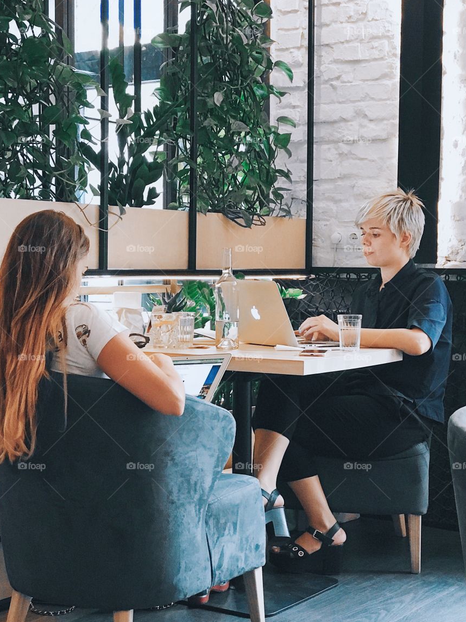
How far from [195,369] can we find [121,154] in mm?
1168

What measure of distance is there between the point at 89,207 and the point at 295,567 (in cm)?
151

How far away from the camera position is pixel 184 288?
11.9 feet

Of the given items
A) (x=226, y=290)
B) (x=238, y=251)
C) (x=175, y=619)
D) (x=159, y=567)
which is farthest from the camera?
(x=238, y=251)

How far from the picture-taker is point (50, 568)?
2008 millimetres

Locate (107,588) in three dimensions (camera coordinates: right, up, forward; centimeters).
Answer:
(-30, -67, 198)

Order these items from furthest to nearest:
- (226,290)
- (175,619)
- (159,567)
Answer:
(226,290) → (175,619) → (159,567)

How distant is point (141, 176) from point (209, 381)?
1086 millimetres

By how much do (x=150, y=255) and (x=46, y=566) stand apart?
5.05ft

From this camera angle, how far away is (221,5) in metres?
3.61

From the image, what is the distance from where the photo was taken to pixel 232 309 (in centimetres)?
300

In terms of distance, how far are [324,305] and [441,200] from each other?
0.74m

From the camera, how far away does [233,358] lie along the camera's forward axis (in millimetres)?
2605

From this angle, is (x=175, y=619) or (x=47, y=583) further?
(x=175, y=619)

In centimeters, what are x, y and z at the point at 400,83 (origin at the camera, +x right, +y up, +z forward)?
(76, 104, 376)

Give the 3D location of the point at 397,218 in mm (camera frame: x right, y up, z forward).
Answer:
(618, 346, 3085)

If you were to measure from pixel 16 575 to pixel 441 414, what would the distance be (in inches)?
65.5

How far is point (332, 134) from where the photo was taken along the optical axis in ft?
13.2

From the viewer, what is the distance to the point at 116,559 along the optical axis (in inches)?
77.7

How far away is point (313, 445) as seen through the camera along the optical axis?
3031mm

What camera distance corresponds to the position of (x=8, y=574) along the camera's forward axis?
6.93 ft

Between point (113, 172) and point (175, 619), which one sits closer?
point (175, 619)
